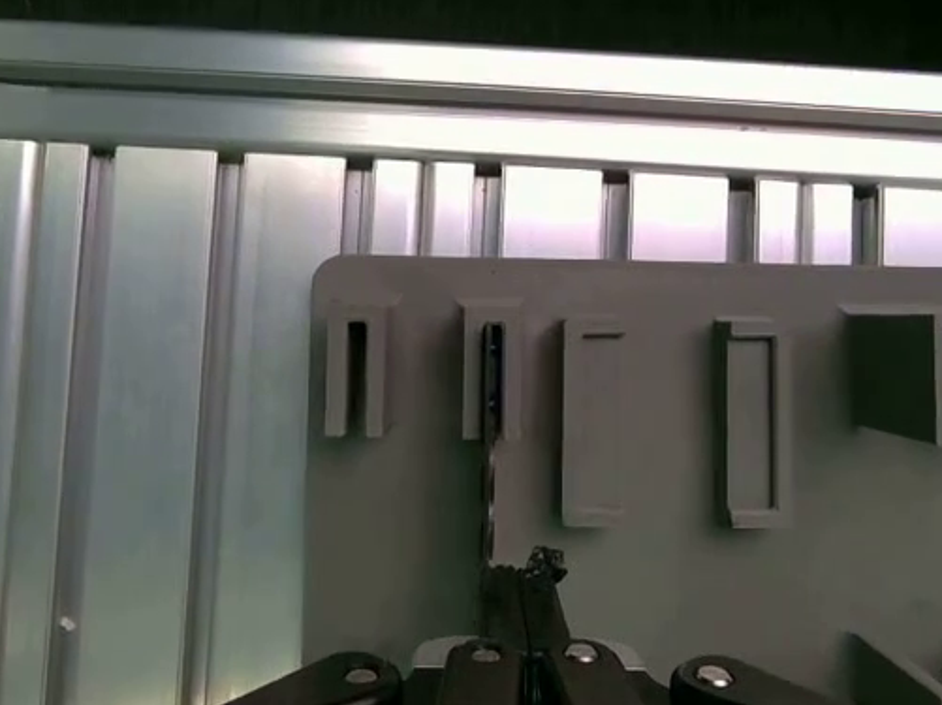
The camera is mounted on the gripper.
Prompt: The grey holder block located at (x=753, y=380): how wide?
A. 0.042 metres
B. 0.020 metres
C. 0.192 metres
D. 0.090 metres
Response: B

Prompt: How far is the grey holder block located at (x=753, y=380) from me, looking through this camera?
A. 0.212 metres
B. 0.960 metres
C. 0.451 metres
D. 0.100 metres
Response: A

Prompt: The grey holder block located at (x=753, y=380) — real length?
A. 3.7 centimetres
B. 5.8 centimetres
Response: B

